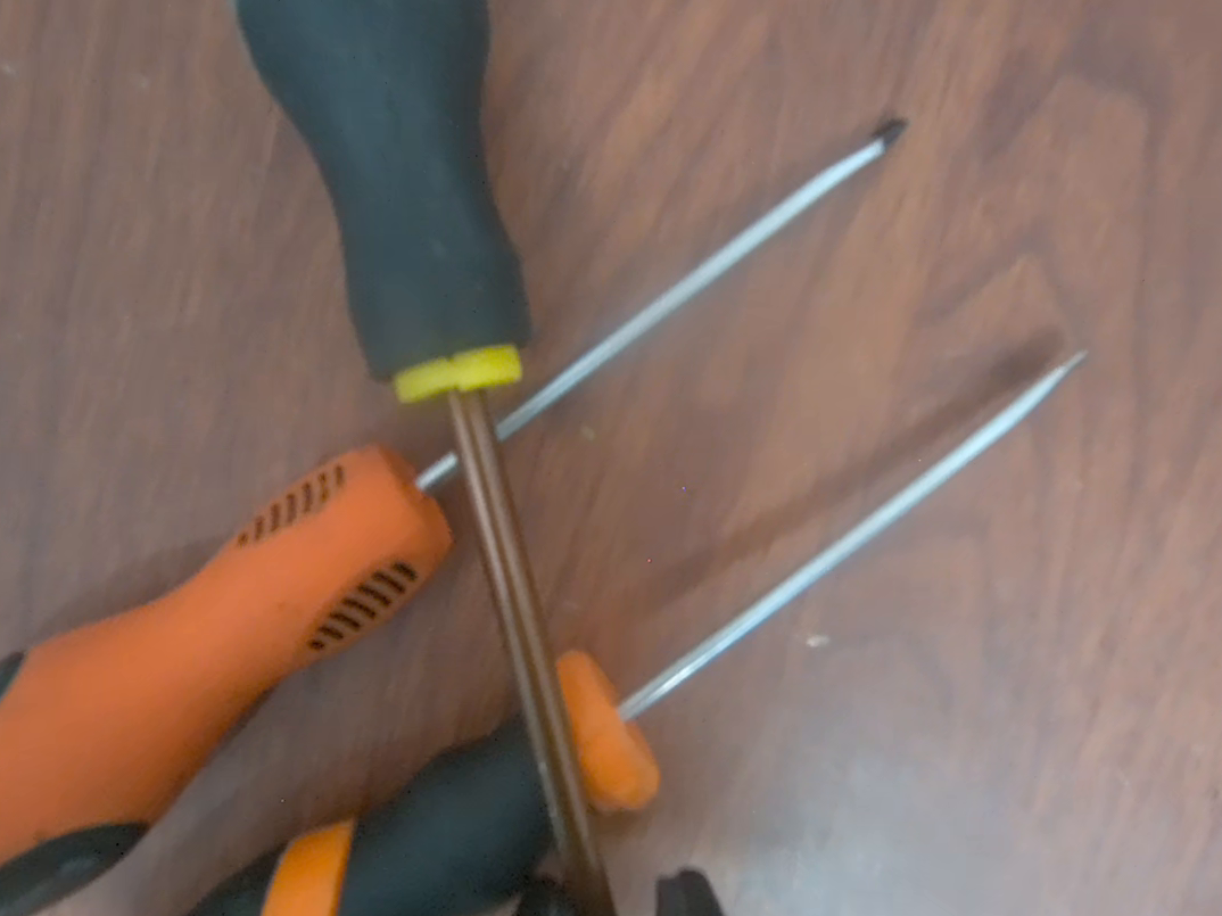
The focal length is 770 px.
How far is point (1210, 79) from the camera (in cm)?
9.9
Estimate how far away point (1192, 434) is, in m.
0.10
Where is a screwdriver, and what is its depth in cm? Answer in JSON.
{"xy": [13, 797], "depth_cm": 7.8}
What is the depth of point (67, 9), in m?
0.09
